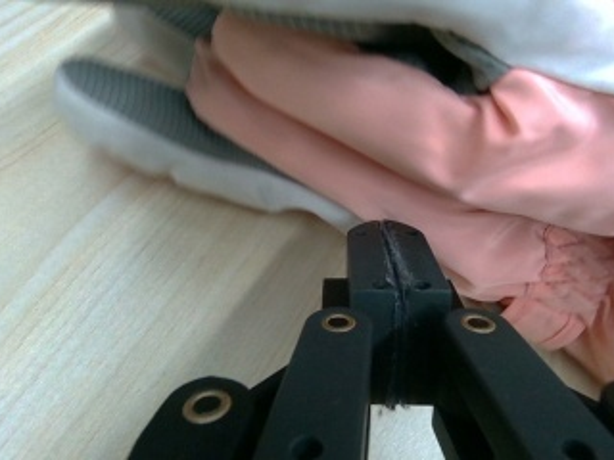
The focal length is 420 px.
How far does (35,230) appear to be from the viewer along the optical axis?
125 millimetres

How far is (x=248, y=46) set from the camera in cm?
11.2

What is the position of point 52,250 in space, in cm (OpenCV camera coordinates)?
(-7.1, 0.6, 12.4)

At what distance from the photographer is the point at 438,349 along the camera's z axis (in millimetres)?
76

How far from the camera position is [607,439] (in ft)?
0.148

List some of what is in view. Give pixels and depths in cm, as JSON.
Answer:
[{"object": "wooden table", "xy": [83, 288], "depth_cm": 12.1}, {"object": "pink glove", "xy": [474, 152], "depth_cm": 10.0}]

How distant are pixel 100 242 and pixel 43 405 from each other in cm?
4.4

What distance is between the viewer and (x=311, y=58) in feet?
0.350

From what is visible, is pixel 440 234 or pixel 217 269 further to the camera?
pixel 217 269

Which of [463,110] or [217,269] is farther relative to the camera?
[217,269]

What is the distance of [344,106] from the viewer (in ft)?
0.346

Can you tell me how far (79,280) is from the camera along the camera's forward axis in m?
0.122

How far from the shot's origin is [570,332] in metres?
0.114

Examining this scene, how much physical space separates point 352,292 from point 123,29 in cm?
13.7

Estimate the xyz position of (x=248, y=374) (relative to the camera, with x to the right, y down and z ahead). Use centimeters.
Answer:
(-1.6, 4.0, 11.7)

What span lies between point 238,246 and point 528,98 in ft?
0.292

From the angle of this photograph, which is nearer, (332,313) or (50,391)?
(332,313)

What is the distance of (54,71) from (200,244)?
0.263 ft
